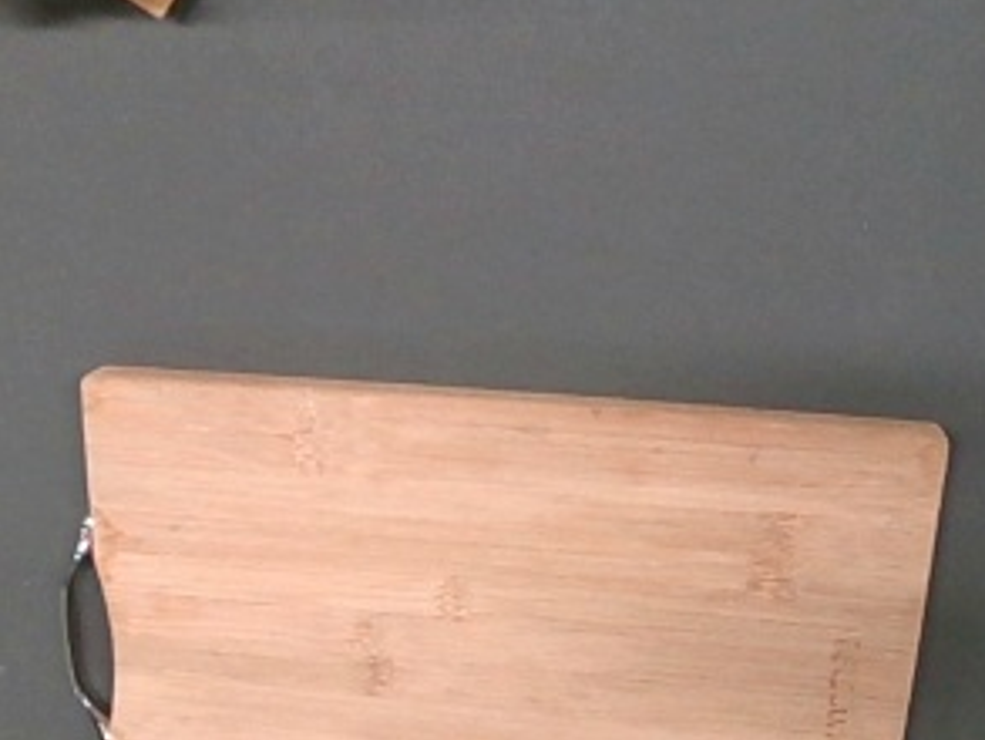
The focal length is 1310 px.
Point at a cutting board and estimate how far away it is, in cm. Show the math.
Position in the image: (512, 660)
Edge pixels: (110, 637), (908, 696)
Apparent size = √((908 − 110)² + (696 − 637)²) = 800 px
Real size ≈ 32.6 cm
Distance from the camera = focal length × real size / apparent size = 1310 × 32.6 / 800 = 53.4 cm
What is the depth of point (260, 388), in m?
0.504
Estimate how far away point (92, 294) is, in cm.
51.1
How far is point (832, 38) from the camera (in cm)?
44.4
